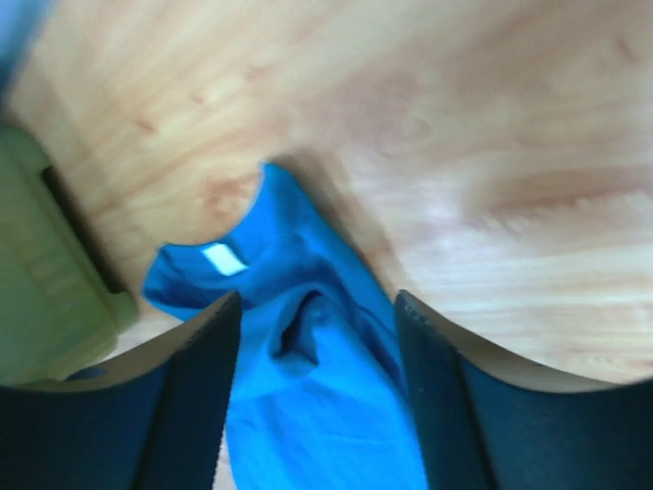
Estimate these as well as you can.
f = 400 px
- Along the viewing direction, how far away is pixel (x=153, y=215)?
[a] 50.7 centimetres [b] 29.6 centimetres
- [b] 29.6 centimetres
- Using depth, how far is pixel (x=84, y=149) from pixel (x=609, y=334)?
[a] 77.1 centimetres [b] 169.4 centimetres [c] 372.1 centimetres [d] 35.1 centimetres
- [d] 35.1 centimetres
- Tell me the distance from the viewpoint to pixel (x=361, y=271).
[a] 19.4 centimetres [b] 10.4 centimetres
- [a] 19.4 centimetres
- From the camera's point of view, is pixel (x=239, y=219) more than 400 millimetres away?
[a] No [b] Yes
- [a] No
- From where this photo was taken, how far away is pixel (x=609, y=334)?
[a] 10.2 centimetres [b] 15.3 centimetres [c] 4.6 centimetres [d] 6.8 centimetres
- [b] 15.3 centimetres
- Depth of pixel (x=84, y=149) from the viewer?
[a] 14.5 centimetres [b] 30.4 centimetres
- [b] 30.4 centimetres
